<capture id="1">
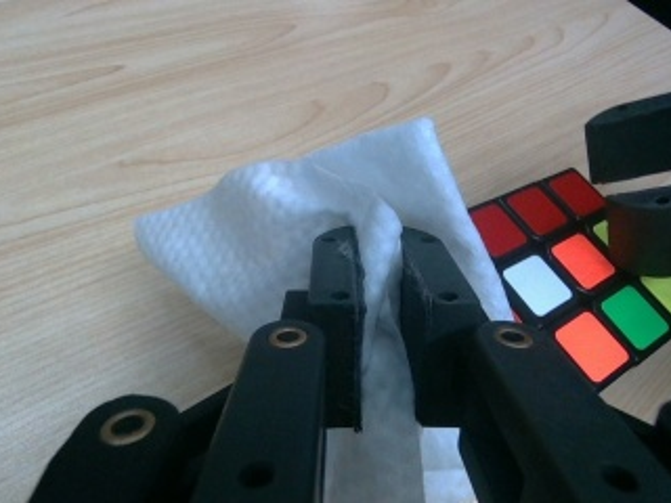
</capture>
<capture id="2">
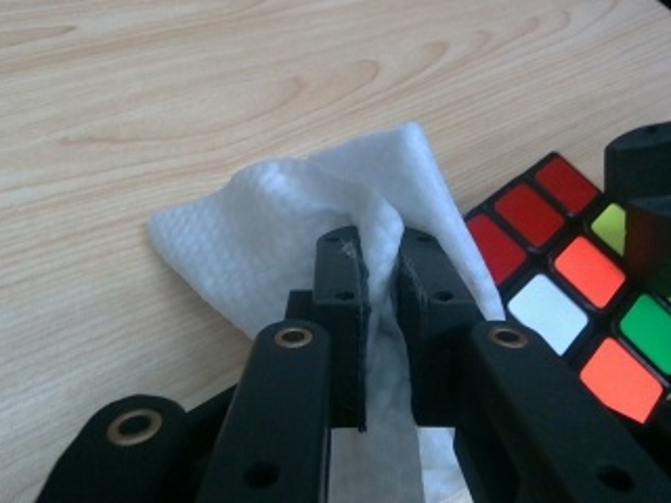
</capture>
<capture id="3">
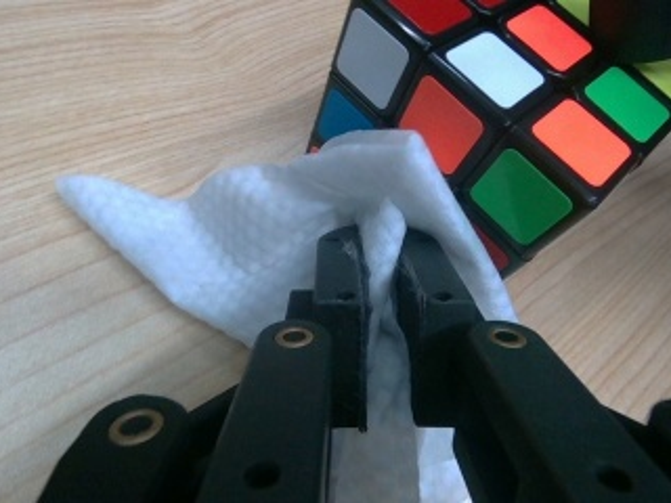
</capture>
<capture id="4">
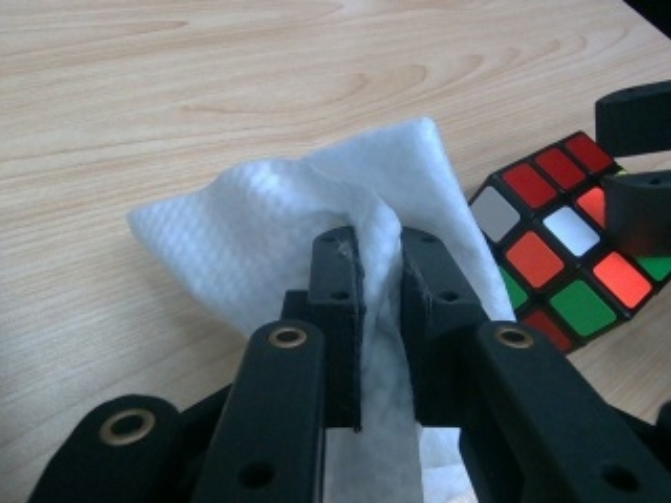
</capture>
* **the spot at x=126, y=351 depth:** 137 mm
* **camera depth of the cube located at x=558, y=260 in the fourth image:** 130 mm
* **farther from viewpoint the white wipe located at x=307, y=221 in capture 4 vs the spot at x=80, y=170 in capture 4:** the spot at x=80, y=170 in capture 4
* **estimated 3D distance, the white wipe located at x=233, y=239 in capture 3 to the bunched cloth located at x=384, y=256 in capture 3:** 34 mm
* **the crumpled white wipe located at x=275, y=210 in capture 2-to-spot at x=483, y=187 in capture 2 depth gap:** 105 mm
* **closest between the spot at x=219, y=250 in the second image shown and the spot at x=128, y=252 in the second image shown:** the spot at x=219, y=250 in the second image shown
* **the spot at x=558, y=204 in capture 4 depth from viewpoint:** 138 mm
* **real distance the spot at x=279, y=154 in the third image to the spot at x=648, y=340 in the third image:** 121 mm
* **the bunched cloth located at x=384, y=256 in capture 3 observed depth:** 86 mm
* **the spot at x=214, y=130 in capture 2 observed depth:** 173 mm
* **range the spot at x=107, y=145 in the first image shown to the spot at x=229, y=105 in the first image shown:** 57 mm
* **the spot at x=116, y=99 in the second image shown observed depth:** 170 mm
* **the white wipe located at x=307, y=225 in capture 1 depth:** 89 mm
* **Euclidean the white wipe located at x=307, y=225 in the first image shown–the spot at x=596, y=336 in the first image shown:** 76 mm
